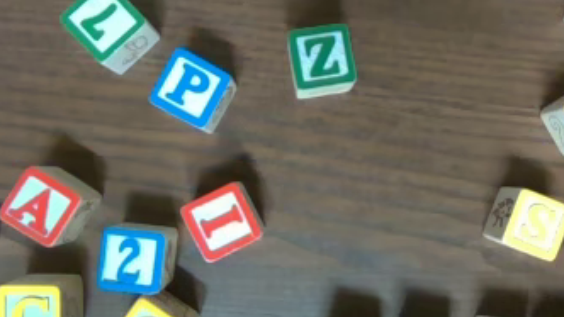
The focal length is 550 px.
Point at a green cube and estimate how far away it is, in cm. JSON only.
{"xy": [321, 46], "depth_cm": 27.0}
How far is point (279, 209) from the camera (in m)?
0.300
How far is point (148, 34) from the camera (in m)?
0.274
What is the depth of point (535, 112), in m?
0.311
